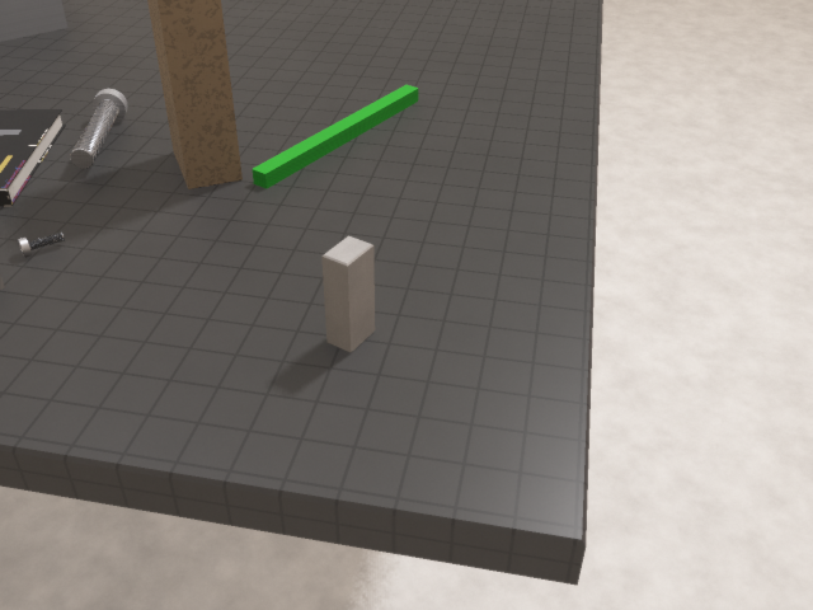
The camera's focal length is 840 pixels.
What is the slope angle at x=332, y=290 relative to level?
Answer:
approx. 90 degrees
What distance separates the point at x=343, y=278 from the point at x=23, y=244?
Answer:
approx. 216mm
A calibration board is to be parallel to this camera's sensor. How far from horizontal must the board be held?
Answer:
approx. 53 degrees
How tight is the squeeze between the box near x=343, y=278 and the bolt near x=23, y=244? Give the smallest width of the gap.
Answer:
approx. 190mm
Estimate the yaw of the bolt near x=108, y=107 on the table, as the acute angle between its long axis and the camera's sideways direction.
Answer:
approx. 87 degrees
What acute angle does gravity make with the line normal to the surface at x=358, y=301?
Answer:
approx. 90 degrees
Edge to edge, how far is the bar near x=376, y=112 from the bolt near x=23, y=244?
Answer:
approx. 130mm
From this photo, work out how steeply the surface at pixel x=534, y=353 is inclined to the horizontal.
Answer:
approx. 0 degrees
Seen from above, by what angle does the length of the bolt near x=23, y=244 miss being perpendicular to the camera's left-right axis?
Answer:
approx. 56 degrees
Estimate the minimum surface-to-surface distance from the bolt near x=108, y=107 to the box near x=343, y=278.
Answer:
approx. 249mm
